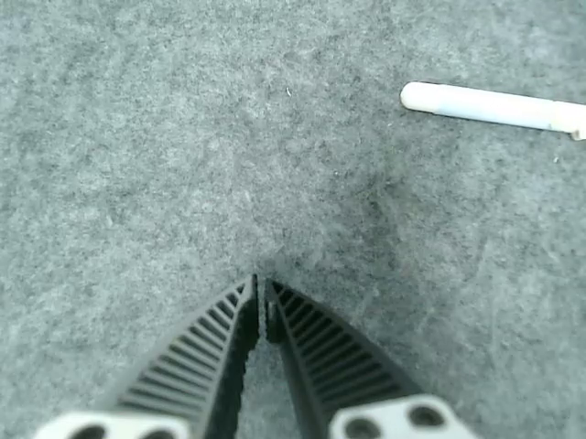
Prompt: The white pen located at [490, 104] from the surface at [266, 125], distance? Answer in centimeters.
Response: They're about 9.3 cm apart.

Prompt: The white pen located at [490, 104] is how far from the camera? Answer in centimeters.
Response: About 17.2 cm from the camera.

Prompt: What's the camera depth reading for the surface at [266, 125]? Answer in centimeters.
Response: I'd say 17.0 cm.

